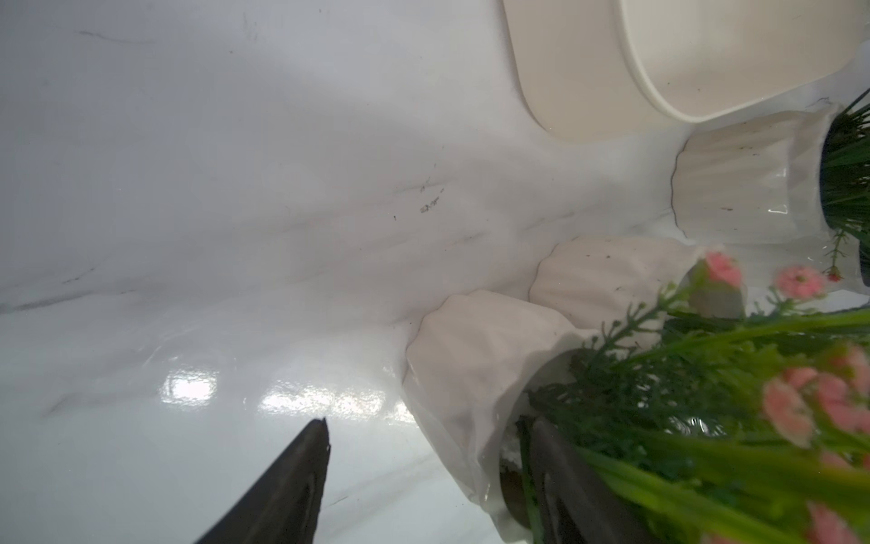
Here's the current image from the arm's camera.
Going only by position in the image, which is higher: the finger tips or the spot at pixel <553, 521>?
The finger tips.

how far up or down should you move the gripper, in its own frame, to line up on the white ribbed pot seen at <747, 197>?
Up by 0.029 m.

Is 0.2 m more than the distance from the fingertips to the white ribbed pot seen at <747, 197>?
No.

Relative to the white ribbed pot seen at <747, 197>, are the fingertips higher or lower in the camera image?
Lower.

